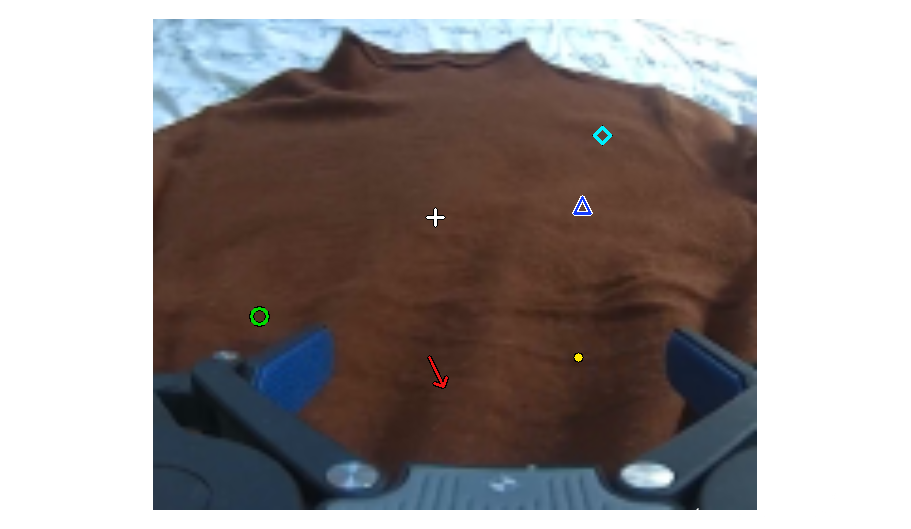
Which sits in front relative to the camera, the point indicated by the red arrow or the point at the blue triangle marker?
The point indicated by the red arrow.

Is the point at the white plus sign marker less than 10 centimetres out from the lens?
Nope.

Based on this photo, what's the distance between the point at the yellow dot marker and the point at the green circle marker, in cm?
14.0 centimetres.

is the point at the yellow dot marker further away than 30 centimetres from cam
Nope.

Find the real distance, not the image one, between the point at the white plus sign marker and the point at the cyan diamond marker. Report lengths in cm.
14.1 centimetres.

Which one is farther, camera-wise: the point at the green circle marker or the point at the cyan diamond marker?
The point at the cyan diamond marker.

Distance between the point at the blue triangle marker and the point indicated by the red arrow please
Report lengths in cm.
13.5 centimetres.

